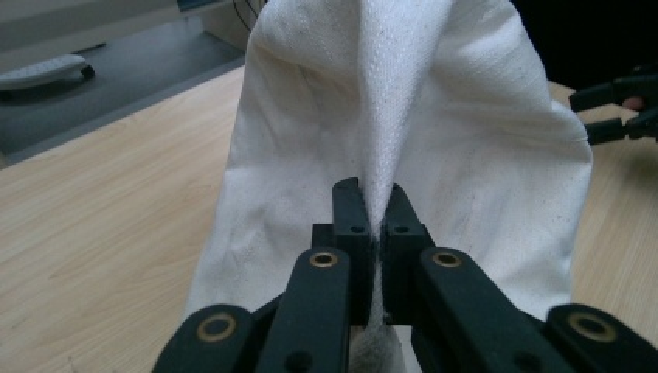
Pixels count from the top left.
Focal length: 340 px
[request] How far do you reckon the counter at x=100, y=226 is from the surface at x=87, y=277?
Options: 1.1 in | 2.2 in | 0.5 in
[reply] 2.2 in
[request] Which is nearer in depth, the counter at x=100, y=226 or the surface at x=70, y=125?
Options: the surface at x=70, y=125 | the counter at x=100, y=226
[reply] the counter at x=100, y=226
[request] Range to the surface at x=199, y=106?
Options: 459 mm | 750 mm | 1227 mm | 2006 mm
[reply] 459 mm
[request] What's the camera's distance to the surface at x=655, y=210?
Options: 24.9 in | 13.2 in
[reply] 13.2 in
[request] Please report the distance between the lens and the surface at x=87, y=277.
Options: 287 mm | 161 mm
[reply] 287 mm
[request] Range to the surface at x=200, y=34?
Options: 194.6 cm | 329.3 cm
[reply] 194.6 cm
